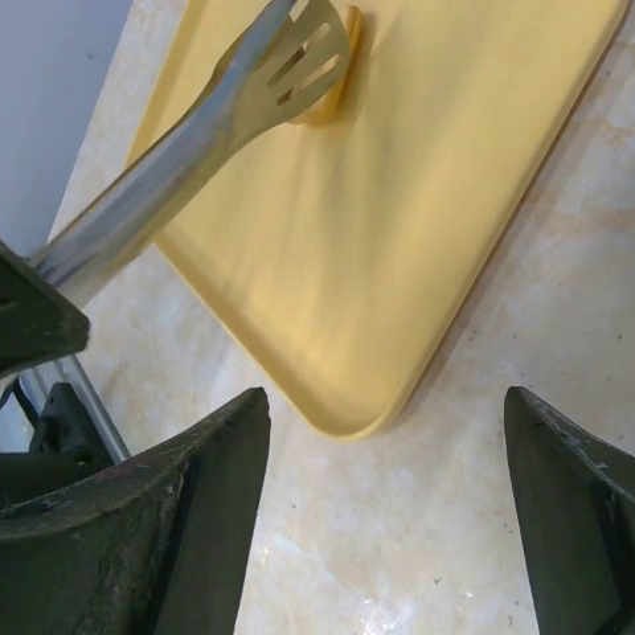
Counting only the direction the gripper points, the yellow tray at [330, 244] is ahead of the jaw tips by 12 centimeters.
